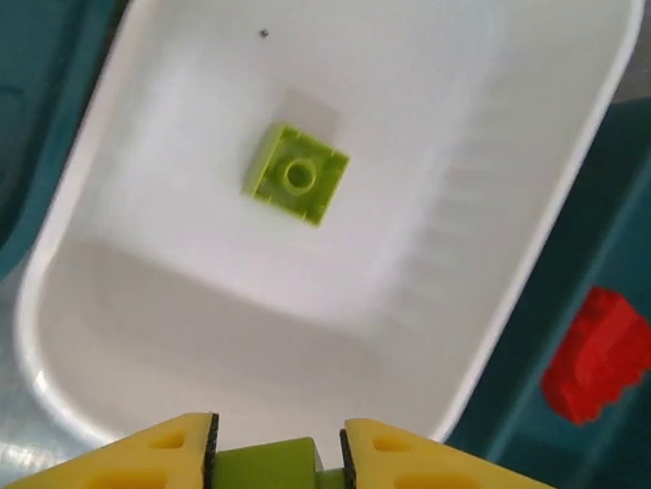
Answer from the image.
### distance camera the red lego at (607, 352)
Measure in mm.
~264 mm

### How far away does the lime-green plastic lego brick at (295, 175) sit from the point where this was shot? Measure in mm.
~207 mm

### In the real world, how wide is the lime-green plastic lego brick at (295, 175)? Measure in mm.
~35 mm

